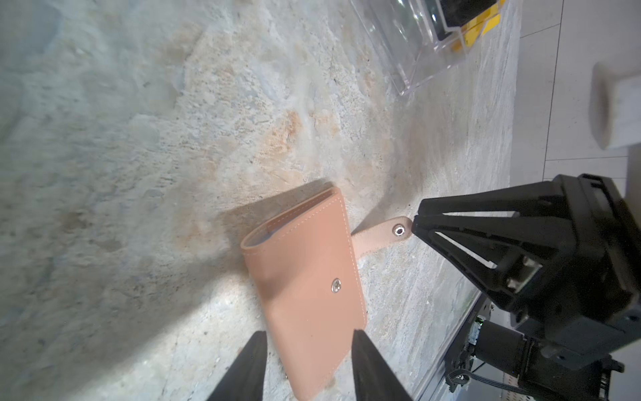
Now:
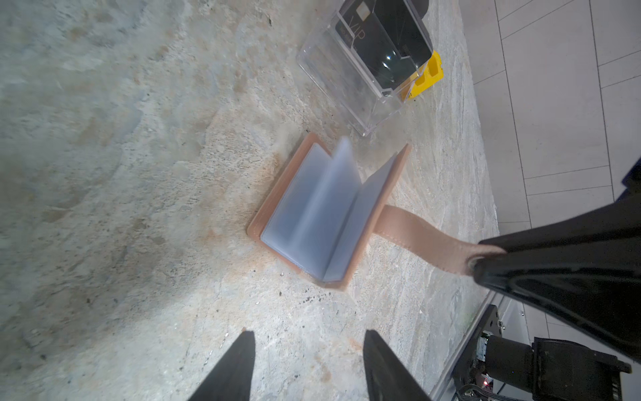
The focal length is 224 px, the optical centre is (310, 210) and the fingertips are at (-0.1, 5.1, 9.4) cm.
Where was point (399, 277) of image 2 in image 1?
[414, 269]
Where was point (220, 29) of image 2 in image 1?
out of view
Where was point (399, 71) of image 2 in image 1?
[475, 0]
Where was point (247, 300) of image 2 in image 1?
[245, 315]
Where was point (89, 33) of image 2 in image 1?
out of view
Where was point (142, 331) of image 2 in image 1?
[93, 377]
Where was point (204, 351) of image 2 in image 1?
[187, 385]
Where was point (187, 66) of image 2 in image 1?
out of view
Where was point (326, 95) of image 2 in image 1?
[364, 27]
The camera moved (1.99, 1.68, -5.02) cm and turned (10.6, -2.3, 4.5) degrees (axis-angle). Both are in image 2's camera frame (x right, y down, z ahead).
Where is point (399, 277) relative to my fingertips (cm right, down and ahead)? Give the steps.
Match in image 1: (414, 269)
Lens distortion: small
With the camera's turn undone = (414, 269) rotated by (-10.6, 2.3, -4.5) degrees = (439, 308)
Parallax in x = 439 − 399 = 40 px
Pixels from centre = 439 − 310 = 129 px
Depth = (focal length × move right − pixels from centre × move ahead) ÷ parallax = (224 × 1.99 − 129 × (-5.02)) ÷ 40 = (445.76 − (-647.58)) ÷ 40 = 1093.34 ÷ 40 = 27.3 cm
Right of the camera ≈ 10.9 cm
Down from the camera ≈ 7.6 cm
From the fingertips = (right, down, depth) − fingertips = (10.9, 7.6, 27.3) − (-0.1, 5.1, 9.4) = (11.0, 2.5, 17.9) cm
Between the fingers? no
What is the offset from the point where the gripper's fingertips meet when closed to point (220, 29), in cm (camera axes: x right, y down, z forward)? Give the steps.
Match in image 1: out of view, so can't triangulate
Depth ≈ 16.4 cm
Right of the camera ≈ -6.5 cm
Down from the camera ≈ -12.5 cm
From the fingertips = (right, down, depth) − fingertips = (-6.5, -12.5, 16.4) − (-0.1, 5.1, 9.4) = (-6.4, -17.6, 7.0) cm
Between the fingers? no
